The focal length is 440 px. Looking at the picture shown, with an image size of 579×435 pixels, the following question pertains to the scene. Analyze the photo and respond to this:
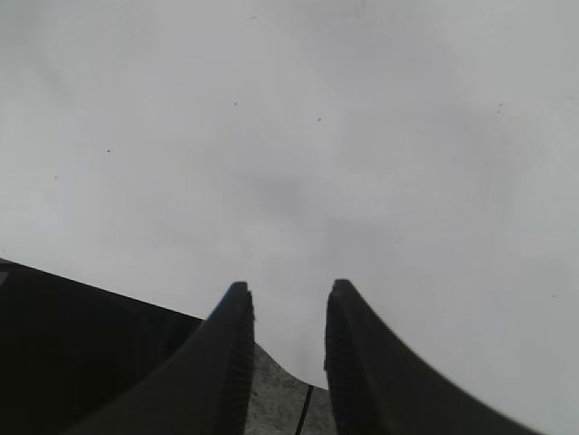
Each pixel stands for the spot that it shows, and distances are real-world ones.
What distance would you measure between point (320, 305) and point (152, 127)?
0.433ft

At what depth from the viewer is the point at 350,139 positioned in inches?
8.20

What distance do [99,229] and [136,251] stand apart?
22 mm

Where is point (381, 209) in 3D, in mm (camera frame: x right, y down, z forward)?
(45, 5, 223)

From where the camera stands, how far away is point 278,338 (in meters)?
0.265

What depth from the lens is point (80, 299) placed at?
1.304 feet

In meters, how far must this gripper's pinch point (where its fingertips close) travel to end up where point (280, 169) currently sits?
0.104

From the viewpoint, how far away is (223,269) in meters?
0.246

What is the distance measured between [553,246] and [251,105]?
166mm

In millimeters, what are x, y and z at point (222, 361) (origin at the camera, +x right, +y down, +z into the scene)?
(-12, 29, 80)

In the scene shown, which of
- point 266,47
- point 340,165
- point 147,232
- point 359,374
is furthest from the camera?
point 147,232

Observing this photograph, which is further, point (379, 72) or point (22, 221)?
point (22, 221)

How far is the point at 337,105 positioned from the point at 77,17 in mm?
119

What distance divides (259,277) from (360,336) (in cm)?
16.3

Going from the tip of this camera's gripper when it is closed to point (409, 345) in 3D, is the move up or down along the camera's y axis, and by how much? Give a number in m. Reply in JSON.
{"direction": "down", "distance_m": 0.059}

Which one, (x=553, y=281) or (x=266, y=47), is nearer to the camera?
(x=266, y=47)

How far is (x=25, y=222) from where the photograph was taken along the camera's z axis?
0.791 feet

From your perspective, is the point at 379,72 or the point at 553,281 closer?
the point at 379,72

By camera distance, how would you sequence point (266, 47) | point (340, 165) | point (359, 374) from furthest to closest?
1. point (340, 165)
2. point (266, 47)
3. point (359, 374)

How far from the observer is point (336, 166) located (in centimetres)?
21.5

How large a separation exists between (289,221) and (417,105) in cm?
8.4

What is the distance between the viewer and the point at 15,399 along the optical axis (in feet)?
1.435

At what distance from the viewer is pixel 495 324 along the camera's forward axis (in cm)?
24.9

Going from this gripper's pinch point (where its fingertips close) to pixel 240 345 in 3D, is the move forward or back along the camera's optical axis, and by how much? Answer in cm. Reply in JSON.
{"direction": "back", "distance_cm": 2.7}

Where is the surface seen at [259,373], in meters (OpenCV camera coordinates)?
(-0.093, 0.495, 1.272)

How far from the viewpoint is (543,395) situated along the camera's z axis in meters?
0.270

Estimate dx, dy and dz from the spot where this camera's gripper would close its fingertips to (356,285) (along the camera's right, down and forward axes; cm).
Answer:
(3.7, 2.1, 12.3)
